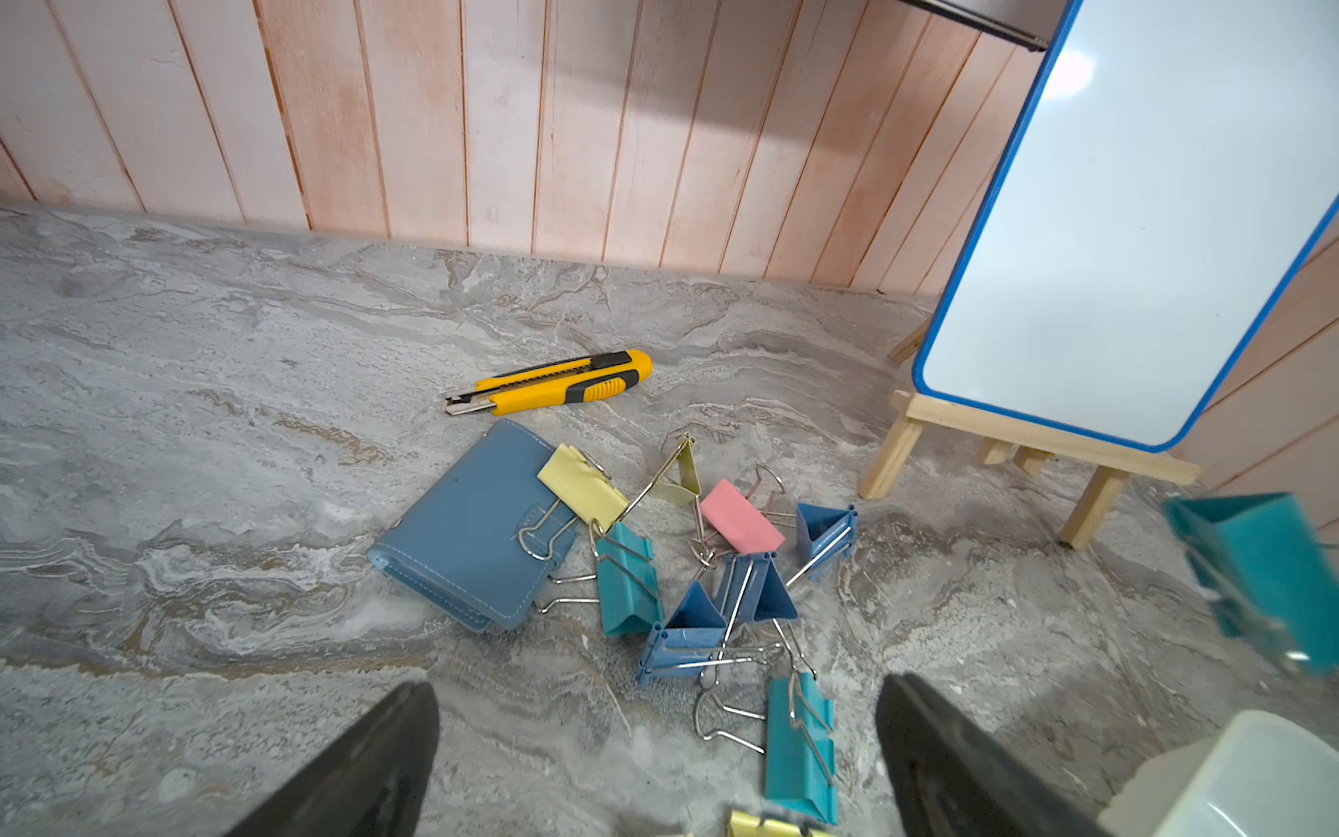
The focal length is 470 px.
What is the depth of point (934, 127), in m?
0.521
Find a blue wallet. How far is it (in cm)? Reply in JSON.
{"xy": [453, 550], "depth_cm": 22.9}
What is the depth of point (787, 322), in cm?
49.5
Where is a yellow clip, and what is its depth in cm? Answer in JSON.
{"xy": [569, 475], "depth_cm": 26.5}
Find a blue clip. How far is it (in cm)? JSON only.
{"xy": [802, 751], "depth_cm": 21.5}
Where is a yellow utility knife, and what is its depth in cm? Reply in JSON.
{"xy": [597, 376], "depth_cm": 34.0}
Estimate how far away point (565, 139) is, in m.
0.439
